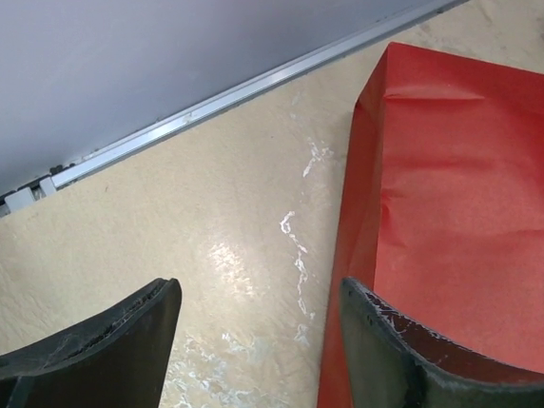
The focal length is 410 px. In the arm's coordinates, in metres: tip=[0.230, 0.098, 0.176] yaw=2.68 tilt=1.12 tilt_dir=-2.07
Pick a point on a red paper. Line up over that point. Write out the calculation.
Red paper: at (508, 212)
Spot straight below the gripper: (250, 310)
Error right in the picture ≈ 0.141 m
Error up in the picture ≈ 0.048 m
Picture right, in the arm's axes = (cos(yaw), sin(yaw)) = (cos(2.68), sin(2.68)) = (-0.895, 0.445)
Picture up, in the arm's axes = (-sin(yaw), cos(yaw)) = (-0.445, -0.895)
Move = error right × picture right + error up × picture up = 0.141 × (-0.895, 0.445) + 0.048 × (-0.445, -0.895) = (-0.148, 0.020) m
Goal = tip + move = (0.230, 0.098) + (-0.148, 0.020) = (0.082, 0.118) m
Distance to move = √((-0.148)² + 0.020²) = 0.149 m
Lined up to begin with (within 0.02 m)? 0.149 ≥ 0.02, so no
